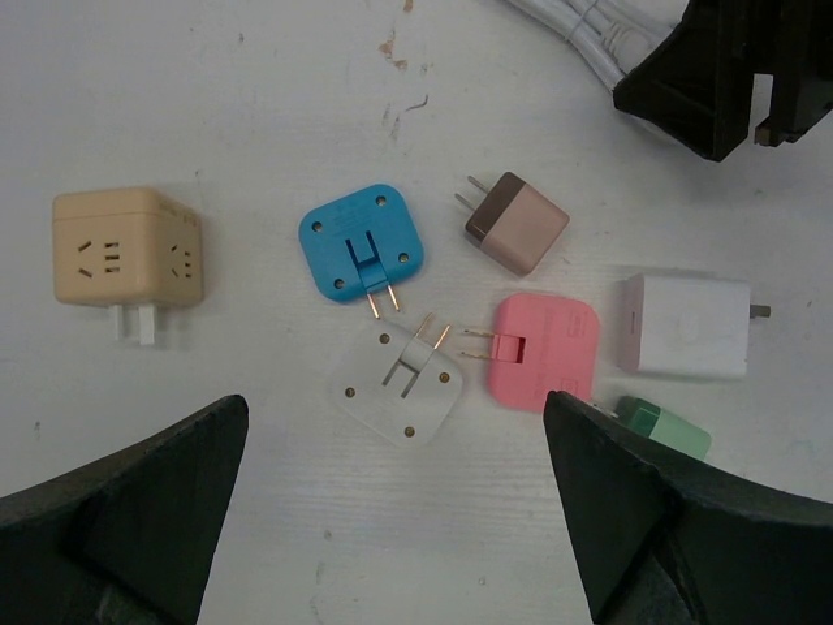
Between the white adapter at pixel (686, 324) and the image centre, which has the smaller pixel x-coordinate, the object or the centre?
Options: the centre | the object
the centre
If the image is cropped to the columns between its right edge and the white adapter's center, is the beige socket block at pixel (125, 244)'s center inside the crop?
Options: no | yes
no
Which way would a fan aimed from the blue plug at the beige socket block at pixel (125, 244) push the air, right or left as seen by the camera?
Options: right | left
left
